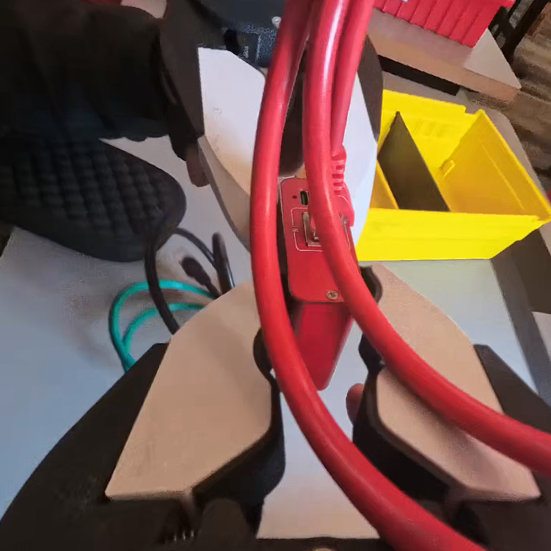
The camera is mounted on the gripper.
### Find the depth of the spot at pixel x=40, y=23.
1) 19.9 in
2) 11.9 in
2) 11.9 in

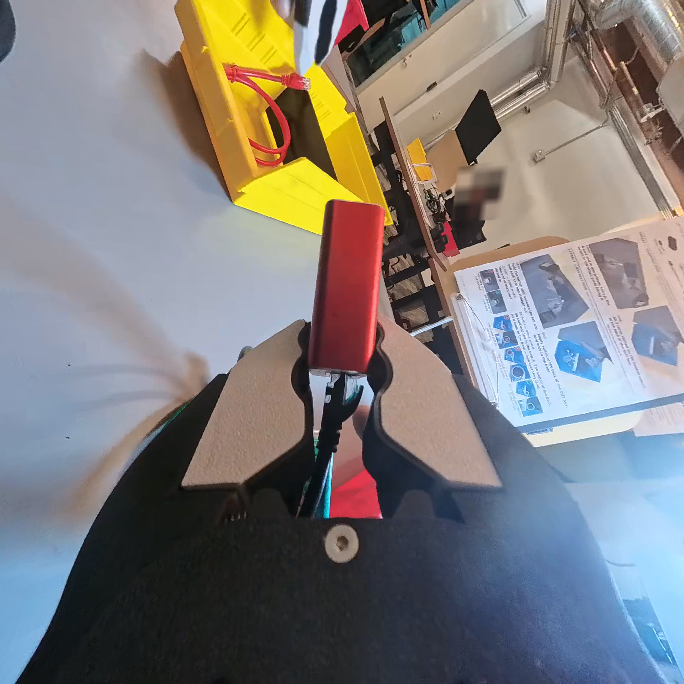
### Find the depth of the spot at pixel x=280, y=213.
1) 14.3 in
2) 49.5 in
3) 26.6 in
1) 14.3 in

